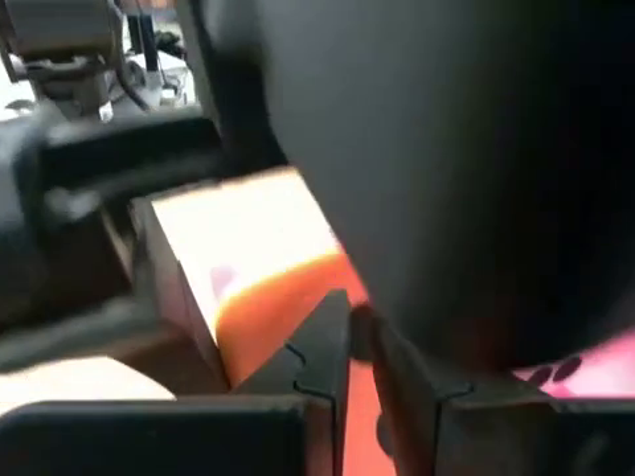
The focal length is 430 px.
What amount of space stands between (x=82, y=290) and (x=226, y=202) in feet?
0.96

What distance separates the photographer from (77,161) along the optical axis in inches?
3.25

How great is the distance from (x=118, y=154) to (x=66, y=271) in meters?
0.03

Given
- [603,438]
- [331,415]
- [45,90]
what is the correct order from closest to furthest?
[603,438], [331,415], [45,90]

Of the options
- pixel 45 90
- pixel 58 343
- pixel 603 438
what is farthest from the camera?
pixel 45 90

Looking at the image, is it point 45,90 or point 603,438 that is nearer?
point 603,438

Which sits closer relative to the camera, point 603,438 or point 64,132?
point 603,438

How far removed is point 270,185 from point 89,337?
0.32 metres

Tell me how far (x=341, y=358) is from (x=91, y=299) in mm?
49

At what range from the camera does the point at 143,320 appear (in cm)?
8.4

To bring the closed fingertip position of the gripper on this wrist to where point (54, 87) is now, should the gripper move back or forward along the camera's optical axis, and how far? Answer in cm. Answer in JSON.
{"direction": "forward", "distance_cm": 23.3}

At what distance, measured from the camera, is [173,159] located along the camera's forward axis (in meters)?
0.09

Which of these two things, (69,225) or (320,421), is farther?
(69,225)

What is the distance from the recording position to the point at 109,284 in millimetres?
83

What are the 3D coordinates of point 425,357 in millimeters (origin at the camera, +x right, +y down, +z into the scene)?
(17, 19, 69)

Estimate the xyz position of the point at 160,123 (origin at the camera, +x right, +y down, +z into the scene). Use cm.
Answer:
(-3.2, -2.3, 8.7)

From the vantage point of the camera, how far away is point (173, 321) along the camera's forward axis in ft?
0.30

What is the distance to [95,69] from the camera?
345 mm

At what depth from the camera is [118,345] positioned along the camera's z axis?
0.09m

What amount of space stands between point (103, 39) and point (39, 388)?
257 millimetres

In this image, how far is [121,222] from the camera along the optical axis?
0.09m

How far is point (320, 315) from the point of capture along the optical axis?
0.09 m

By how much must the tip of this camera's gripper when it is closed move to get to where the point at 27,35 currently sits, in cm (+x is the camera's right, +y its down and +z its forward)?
(-21.6, -16.0, 19.2)

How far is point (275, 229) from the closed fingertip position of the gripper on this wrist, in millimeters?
239

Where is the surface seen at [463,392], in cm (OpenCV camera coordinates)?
(2.1, 2.2, 6.0)

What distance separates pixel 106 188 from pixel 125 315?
0.03 metres
